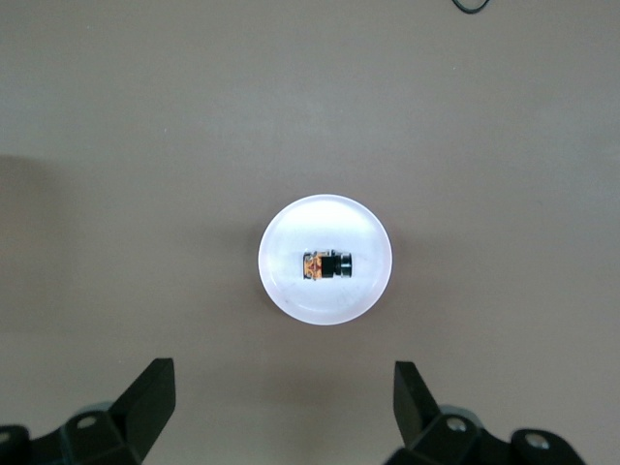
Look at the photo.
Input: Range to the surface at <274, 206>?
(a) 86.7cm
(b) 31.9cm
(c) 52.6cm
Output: (c) 52.6cm
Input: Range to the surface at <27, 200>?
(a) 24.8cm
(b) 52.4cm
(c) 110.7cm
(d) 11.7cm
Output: (b) 52.4cm
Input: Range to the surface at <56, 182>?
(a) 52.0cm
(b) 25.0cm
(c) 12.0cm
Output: (a) 52.0cm
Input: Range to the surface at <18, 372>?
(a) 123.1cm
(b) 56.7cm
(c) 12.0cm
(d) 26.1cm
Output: (b) 56.7cm
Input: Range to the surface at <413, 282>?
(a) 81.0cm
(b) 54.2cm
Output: (b) 54.2cm
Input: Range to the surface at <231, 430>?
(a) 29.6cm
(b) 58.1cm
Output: (b) 58.1cm
